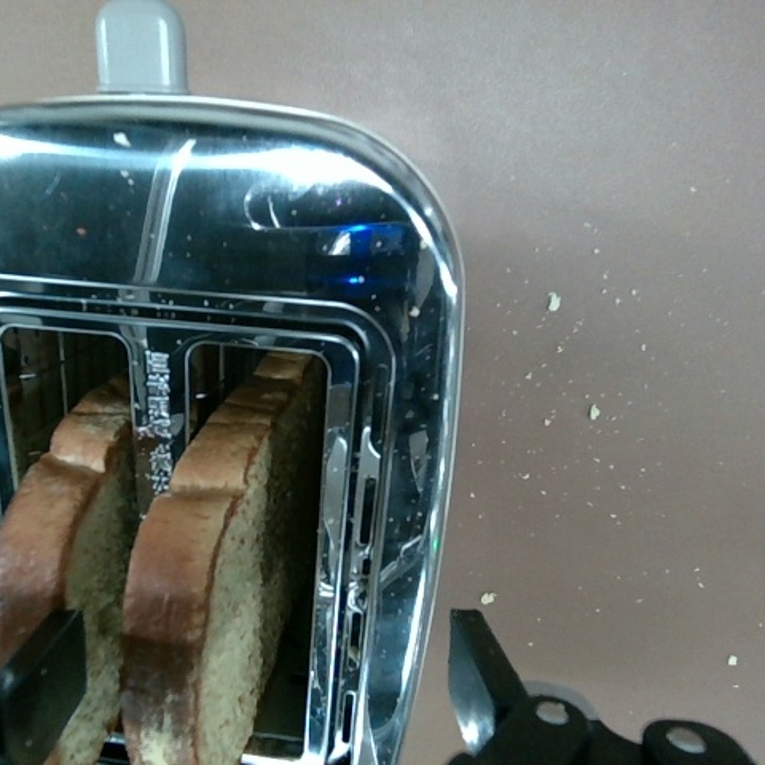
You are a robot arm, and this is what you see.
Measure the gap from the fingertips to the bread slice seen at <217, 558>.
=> The fingertips are 37 millimetres from the bread slice seen at <217, 558>.
